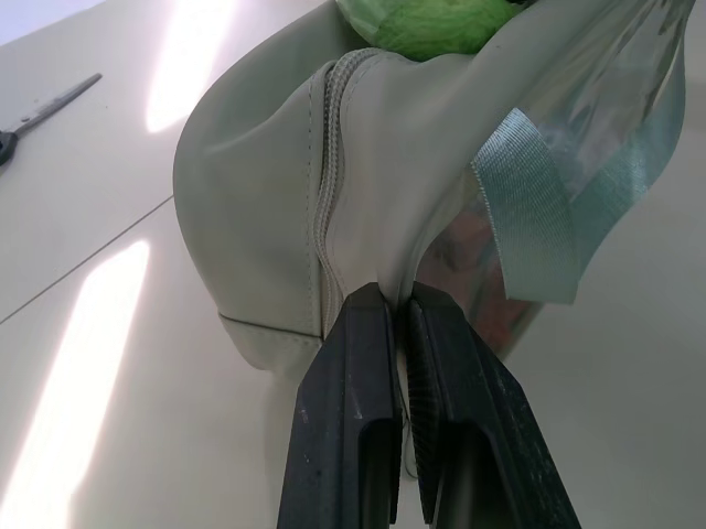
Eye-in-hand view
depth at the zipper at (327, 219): 11.6 cm
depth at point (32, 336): 24.6 cm
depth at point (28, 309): 26.0 cm
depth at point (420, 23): 10.9 cm
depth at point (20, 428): 21.2 cm
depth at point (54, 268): 28.0 cm
